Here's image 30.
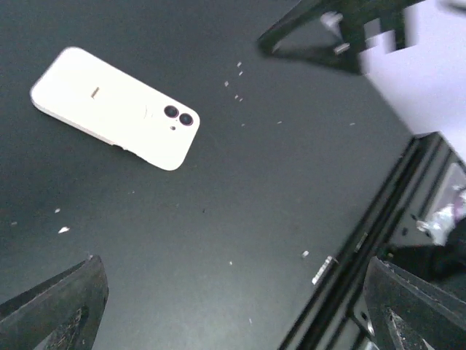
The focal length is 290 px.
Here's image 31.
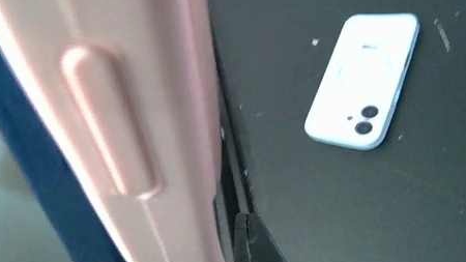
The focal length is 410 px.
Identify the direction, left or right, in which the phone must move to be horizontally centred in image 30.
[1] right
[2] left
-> 1
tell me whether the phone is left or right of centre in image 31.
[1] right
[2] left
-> 1
